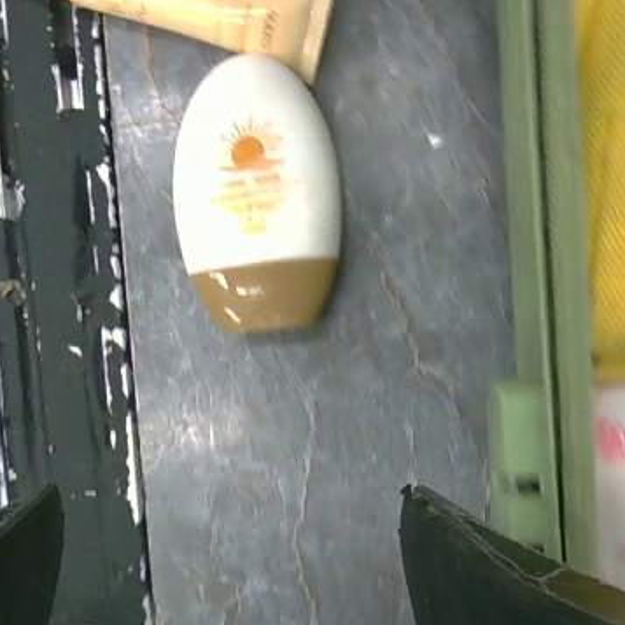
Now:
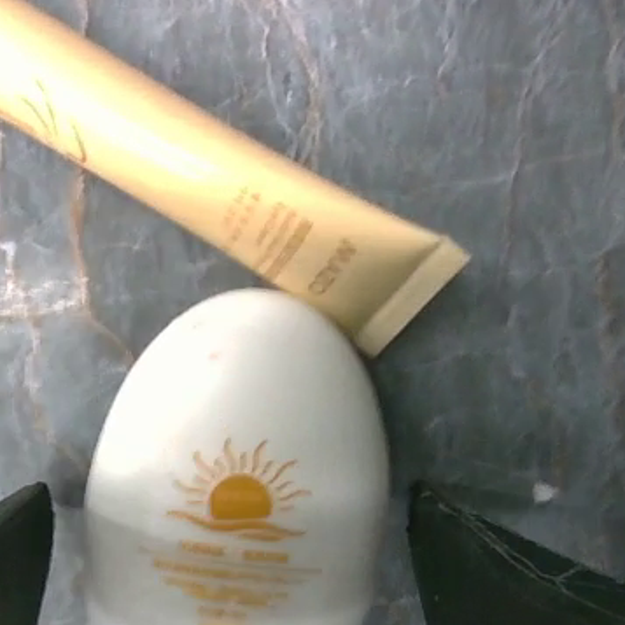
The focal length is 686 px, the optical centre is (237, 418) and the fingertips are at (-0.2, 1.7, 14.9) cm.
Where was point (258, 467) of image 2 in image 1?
[251, 129]
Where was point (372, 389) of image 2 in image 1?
[308, 90]
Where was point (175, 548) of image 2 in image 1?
[220, 189]
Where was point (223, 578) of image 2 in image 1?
[247, 197]
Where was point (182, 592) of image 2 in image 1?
[228, 212]
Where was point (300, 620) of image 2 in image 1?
[296, 214]
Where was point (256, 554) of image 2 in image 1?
[261, 178]
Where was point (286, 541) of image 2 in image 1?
[275, 166]
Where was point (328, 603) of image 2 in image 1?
[310, 200]
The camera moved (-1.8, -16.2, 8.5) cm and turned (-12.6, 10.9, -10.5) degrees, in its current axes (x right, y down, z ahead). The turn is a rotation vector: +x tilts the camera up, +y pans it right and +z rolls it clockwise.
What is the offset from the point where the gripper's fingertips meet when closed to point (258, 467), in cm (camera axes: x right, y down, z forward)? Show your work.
Match in image 1: (251, 129)
Lens distortion: small
With the camera's turn undone = (251, 129) rotated by (12.6, -10.9, 10.5) degrees = (188, -77)
Parallax in y = -77 - 467 = -544 px
Pixels from centre = -77 - 418 = -495 px
Depth = (focal length × move down - pixels from centre × move ahead) / parallax = (686 × (-16.2) - (-495) × 8.5) / (-544) = (-11113.2 - (-4207.5)) / (-544) = -6905.7 / (-544) = 12.7 cm
Right of the camera = (x - centre x) × depth / focal length = (258 - 237) × 12.7 / 686 = 0.4 cm
Down from the camera = (y - centre y) × depth / focal length = (467 - 418) × 12.7 / 686 = 0.9 cm
From the fingertips = (right, down, depth) - fingertips = (0.4, 0.9, 12.7) - (-0.2, 1.7, 14.9) = (0.6, -0.8, -2.2) cm
Between the fingers? no
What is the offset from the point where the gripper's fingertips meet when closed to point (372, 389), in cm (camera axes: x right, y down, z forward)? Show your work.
Match in image 1: (308, 90)
Lens distortion: small
With the camera's turn undone = (308, 90) rotated by (12.6, -10.9, 10.5) degrees = (260, -106)
Parallax in y = -106 - 389 = -495 px
Pixels from centre = -106 - 418 = -524 px
Depth = (focal length × move down - pixels from centre × move ahead) / parallax = (686 × (-16.2) - (-524) × 8.5) / (-495) = (-11113.2 - (-4454)) / (-495) = -6659.2 / (-495) = 13.5 cm
Right of the camera = (x - centre x) × depth / focal length = (372 - 237) × 13.5 / 686 = 2.7 cm
Down from the camera = (y - centre y) × depth / focal length = (389 - 418) × 13.5 / 686 = -0.6 cm
From the fingertips = (right, down, depth) - fingertips = (2.7, -0.6, 13.5) - (-0.2, 1.7, 14.9) = (2.9, -2.3, -1.4) cm
Between the fingers? no
